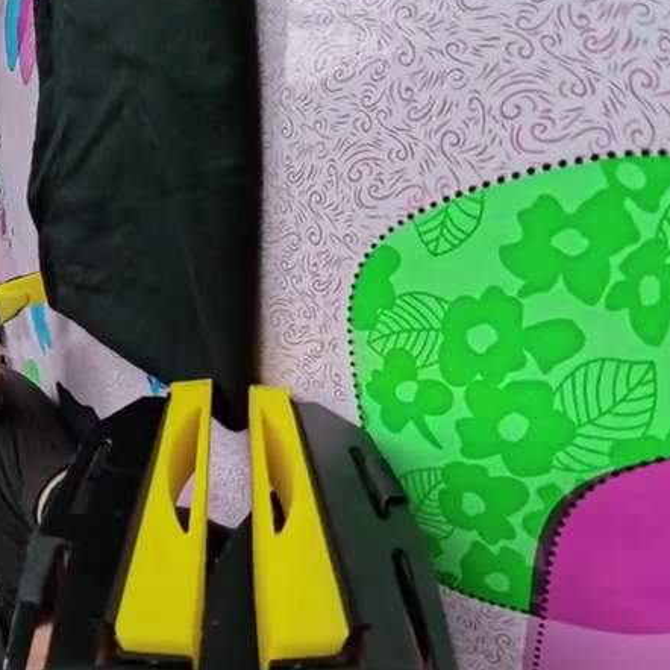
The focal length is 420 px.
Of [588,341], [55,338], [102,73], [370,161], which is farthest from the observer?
[55,338]

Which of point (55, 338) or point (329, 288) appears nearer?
point (329, 288)

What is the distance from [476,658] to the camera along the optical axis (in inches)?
5.78

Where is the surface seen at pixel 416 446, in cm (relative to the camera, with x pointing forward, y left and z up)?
(15.2, -3.0, -4.0)

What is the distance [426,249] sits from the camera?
136 millimetres

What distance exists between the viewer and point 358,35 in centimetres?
13.0

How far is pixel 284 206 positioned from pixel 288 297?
3.8 centimetres

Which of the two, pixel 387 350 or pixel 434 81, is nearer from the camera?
pixel 434 81

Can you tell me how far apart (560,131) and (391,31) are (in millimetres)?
62

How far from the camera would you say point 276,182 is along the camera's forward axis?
16.8 centimetres

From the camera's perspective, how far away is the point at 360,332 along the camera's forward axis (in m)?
0.159

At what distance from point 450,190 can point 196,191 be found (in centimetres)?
11.3

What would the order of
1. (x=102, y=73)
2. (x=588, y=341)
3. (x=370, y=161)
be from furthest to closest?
(x=102, y=73) > (x=370, y=161) > (x=588, y=341)

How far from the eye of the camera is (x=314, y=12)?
0.448 ft

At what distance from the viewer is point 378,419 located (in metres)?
0.161

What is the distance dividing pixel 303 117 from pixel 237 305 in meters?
0.083

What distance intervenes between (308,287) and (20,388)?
0.542 meters

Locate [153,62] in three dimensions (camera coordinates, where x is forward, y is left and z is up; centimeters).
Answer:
(18.0, 8.3, 14.1)

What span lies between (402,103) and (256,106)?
2.61 inches

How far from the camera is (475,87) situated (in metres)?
0.113

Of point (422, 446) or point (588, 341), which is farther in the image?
point (422, 446)

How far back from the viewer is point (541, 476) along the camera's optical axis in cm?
12.4

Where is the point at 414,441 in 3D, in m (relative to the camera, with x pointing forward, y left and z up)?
(0.153, -0.030, -0.038)
